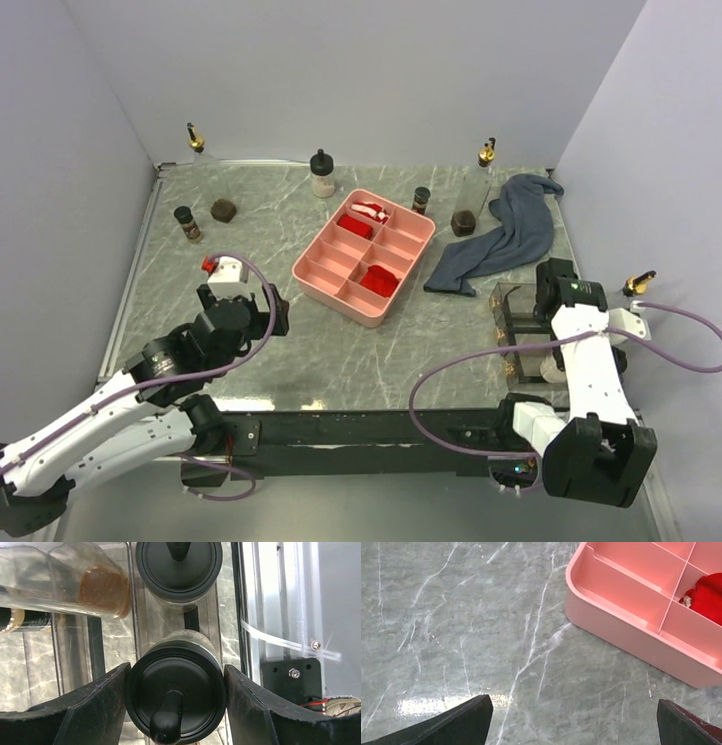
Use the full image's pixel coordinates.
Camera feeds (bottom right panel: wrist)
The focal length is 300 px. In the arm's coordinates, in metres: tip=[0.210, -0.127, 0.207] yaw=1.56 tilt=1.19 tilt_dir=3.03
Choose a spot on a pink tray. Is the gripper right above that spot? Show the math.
Pink tray: at (633, 630)
Going straight down, the gripper lands at: (538, 734)
Error right in the picture ≈ 0.087 m
Error up in the picture ≈ 0.104 m
Picture right, in the arm's axes = (cos(yaw), sin(yaw)) = (cos(1.56), sin(1.56)) = (0.011, 1.000)
Picture up, in the arm's axes = (-sin(yaw), cos(yaw)) = (-1.000, 0.011)
Move = error right × picture right + error up × picture up = 0.087 × (0.011, 1.000) + 0.104 × (-1.000, 0.011) = (-0.103, 0.088) m
New position = tip + move = (0.210, -0.127) + (-0.103, 0.088) = (0.107, -0.039) m
Length of the move = √((-0.103)² + 0.088²) = 0.135 m
Lined up (within 0.02 m)? 0.135 ≥ 0.02, so no
